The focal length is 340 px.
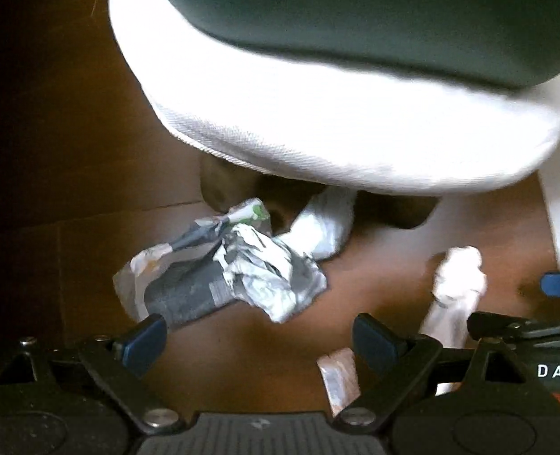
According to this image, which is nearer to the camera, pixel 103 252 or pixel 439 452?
pixel 439 452

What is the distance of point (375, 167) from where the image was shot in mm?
97

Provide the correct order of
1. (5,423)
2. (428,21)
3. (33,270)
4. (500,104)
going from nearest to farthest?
(5,423)
(428,21)
(500,104)
(33,270)

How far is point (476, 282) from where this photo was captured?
0.237 metres

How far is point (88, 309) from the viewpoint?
0.761 feet

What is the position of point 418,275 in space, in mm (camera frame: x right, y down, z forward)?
(115, 39, 261)

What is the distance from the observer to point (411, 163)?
0.316 feet

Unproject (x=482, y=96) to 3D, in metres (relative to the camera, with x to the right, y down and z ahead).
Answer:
(0.068, -0.044, 0.091)

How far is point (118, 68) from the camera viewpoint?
26.5 centimetres

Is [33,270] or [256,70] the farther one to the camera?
[33,270]

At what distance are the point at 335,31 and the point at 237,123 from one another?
0.039m

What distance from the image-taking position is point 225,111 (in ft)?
0.303

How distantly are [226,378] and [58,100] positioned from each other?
294 millimetres

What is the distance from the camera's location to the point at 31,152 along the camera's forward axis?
0.804ft

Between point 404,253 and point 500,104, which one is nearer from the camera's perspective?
point 500,104

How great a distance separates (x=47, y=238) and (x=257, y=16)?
0.257 metres

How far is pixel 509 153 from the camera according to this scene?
0.098 m

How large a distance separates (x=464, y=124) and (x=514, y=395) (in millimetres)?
80

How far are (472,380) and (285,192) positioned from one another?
21.1 cm

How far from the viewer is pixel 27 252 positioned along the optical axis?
233 millimetres

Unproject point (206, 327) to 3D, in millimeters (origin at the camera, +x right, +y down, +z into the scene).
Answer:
(-54, 74, 240)

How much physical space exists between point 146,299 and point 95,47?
0.255 metres

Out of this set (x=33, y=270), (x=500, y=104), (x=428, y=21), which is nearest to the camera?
(x=428, y=21)
